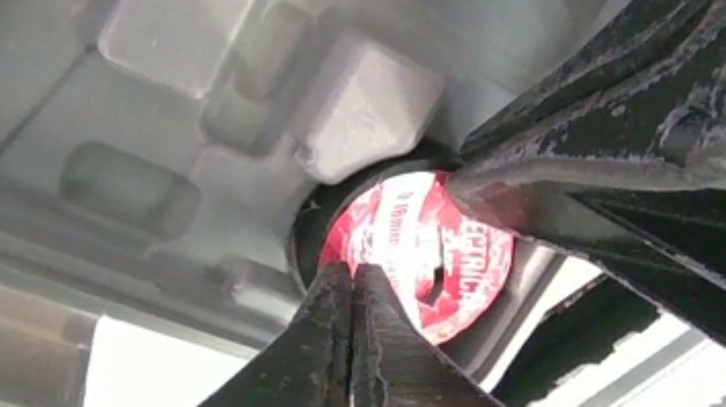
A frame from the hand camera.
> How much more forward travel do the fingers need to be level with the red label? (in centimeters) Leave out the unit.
0.9
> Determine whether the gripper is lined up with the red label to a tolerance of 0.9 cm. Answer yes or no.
No
